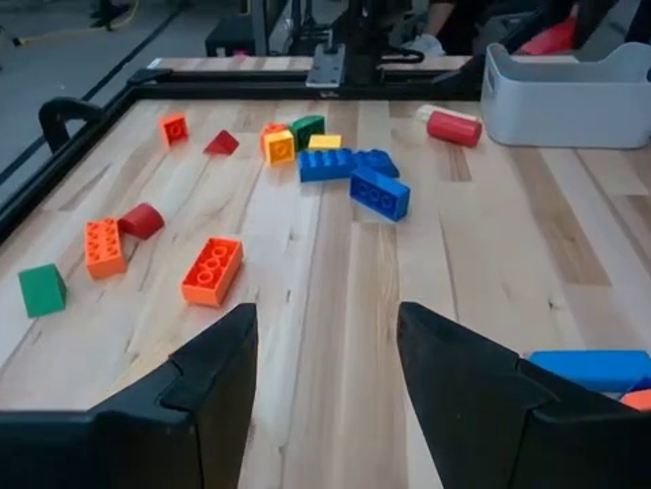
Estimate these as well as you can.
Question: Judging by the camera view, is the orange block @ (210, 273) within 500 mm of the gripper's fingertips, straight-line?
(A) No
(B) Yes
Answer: (B) Yes

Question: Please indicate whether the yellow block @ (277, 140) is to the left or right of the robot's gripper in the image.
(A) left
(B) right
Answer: (A) left

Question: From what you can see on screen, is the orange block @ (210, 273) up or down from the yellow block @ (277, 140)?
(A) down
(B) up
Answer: (A) down

